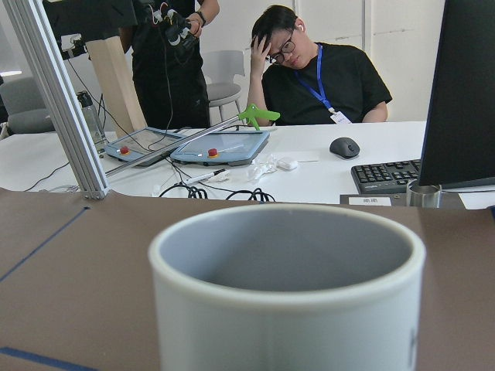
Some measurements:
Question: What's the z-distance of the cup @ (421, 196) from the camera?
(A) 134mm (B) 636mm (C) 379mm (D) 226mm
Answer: (B) 636mm

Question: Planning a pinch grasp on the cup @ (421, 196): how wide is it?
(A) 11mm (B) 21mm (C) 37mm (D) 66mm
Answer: (C) 37mm

